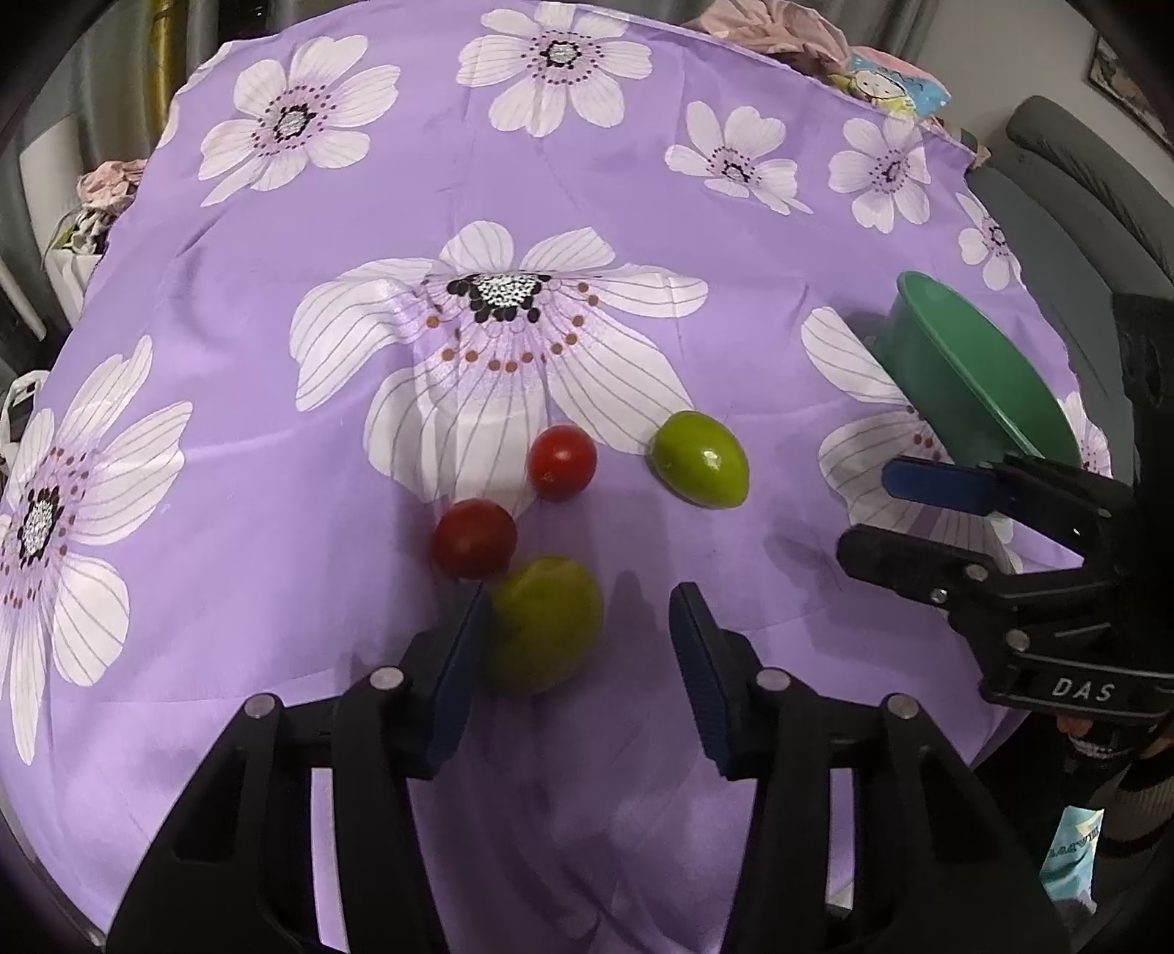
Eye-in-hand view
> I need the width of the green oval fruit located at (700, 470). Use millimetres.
46 millimetres
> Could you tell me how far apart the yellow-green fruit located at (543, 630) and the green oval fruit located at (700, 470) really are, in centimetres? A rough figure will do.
9 centimetres
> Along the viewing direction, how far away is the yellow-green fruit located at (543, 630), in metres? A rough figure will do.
0.12 metres
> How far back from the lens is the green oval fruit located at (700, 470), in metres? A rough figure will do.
0.17 metres
